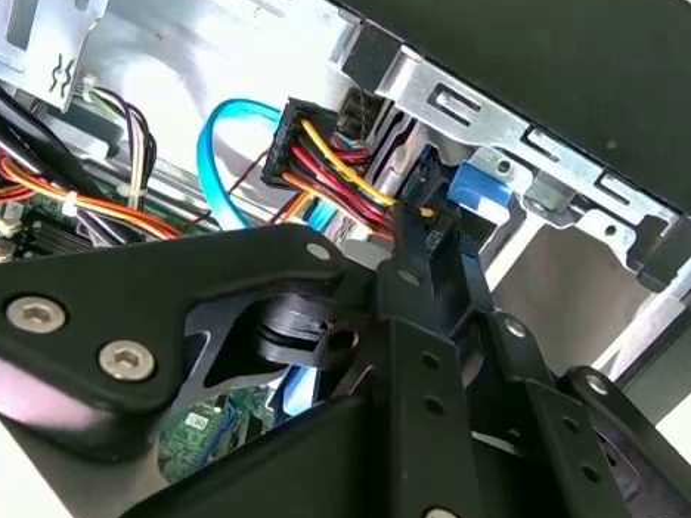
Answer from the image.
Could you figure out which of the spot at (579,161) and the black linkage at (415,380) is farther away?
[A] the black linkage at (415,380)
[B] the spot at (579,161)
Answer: B
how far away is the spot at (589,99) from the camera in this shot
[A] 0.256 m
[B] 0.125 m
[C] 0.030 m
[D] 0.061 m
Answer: B
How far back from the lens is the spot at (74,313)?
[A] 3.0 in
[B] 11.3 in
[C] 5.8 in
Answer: A
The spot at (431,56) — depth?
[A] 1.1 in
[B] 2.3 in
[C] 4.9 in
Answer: C
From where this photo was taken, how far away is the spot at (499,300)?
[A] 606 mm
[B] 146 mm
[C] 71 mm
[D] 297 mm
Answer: D
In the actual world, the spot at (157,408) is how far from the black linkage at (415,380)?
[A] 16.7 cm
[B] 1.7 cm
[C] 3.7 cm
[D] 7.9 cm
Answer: C
